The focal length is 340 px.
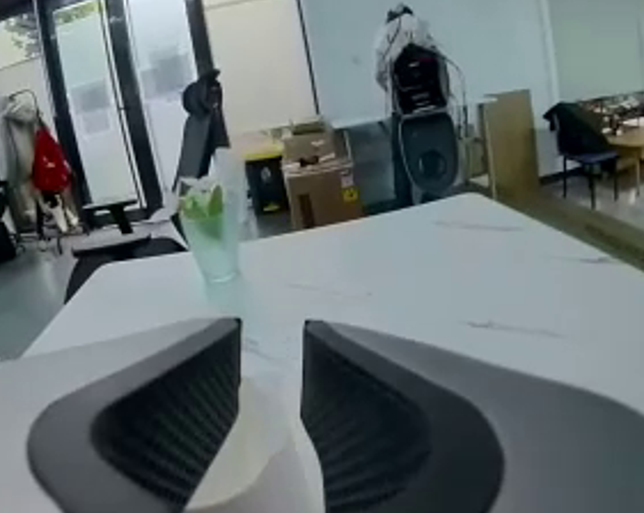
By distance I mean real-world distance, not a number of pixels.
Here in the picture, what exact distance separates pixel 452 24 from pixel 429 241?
2.880 metres

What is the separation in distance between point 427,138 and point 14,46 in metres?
3.920

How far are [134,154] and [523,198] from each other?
3.616 m

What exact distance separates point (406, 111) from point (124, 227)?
1597 mm

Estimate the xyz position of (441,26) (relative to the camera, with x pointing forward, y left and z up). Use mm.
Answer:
(2433, -1073, 1851)

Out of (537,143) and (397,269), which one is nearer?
(397,269)

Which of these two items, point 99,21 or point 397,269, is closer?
point 397,269

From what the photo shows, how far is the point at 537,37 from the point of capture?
2.526 meters

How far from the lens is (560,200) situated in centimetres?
270.1

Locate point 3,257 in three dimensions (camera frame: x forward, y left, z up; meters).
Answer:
(2.532, 2.940, -0.209)

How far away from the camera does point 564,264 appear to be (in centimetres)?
38.0

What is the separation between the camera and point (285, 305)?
423mm

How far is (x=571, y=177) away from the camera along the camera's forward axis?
9.836 ft

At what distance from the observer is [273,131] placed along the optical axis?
2952 mm

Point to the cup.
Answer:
(234, 454)

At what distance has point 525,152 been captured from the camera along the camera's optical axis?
2907 mm

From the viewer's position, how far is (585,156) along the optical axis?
2.518m
